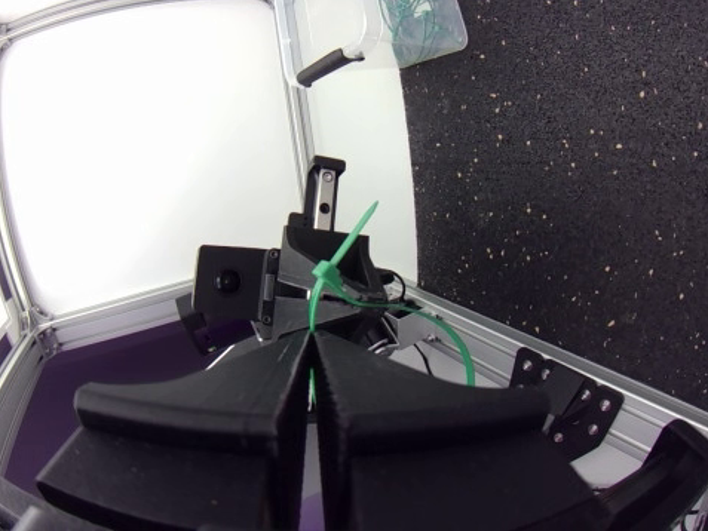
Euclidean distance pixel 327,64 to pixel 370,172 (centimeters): 33.0
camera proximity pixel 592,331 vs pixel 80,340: pixel 592,331
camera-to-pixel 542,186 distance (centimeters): 32.5
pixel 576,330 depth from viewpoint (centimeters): 32.7
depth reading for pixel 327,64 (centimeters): 29.1
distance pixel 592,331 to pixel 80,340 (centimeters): 92.9
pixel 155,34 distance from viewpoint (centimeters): 52.5
